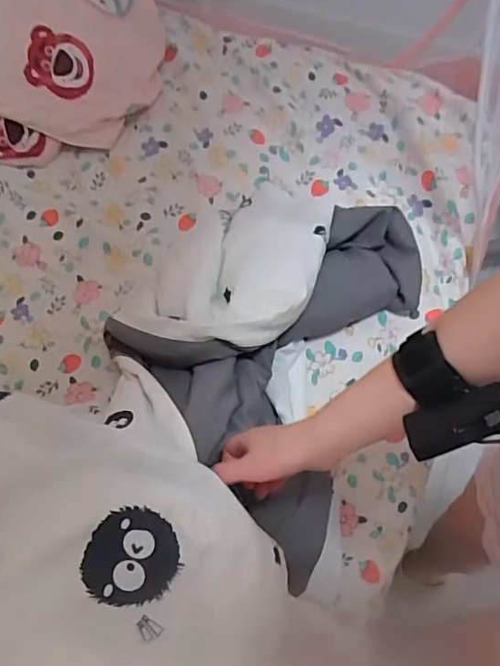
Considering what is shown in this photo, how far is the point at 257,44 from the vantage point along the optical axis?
41.48 inches

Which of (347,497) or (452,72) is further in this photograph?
(452,72)

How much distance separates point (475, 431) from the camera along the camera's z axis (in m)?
0.37

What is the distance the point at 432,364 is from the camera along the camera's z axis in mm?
398

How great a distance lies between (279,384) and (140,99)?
21.96 inches

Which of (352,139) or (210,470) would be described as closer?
(210,470)

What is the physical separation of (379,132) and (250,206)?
300mm

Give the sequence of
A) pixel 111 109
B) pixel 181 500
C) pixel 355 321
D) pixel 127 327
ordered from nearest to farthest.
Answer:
pixel 181 500 < pixel 127 327 < pixel 355 321 < pixel 111 109

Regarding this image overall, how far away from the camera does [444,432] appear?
37.3 centimetres

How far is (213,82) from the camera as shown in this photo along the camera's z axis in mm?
1012

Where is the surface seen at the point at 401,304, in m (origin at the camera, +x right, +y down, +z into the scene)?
(0.211, -0.029, 0.791)

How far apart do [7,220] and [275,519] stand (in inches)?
24.61

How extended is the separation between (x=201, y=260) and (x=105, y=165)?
287 mm

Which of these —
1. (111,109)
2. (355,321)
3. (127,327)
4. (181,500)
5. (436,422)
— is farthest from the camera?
(111,109)

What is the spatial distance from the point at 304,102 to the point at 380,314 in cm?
41.3

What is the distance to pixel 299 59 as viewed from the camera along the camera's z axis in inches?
40.77

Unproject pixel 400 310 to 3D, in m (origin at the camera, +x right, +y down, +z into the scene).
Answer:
(0.213, -0.021, 0.801)

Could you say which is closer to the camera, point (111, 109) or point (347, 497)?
point (347, 497)

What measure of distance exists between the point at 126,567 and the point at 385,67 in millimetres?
912

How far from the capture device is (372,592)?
644mm

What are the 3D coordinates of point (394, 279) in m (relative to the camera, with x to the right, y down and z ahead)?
(0.198, -0.062, 0.786)

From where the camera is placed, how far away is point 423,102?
98.4 centimetres

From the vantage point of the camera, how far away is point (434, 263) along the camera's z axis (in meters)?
0.85
